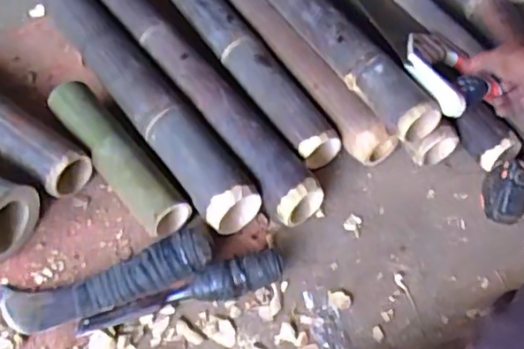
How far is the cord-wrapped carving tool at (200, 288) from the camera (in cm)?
57.8
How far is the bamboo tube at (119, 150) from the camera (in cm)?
67.4
